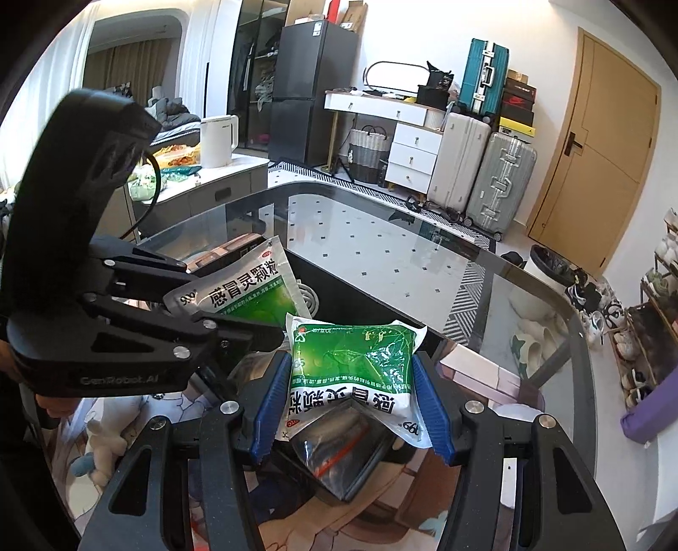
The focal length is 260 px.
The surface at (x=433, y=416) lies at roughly 0.080 m from the camera.
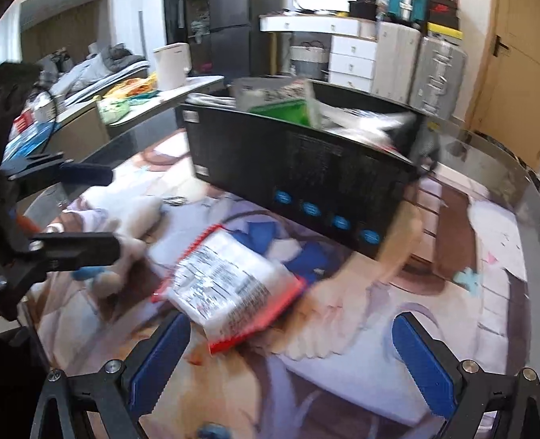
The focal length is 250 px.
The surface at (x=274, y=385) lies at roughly 0.100 m from the camera.
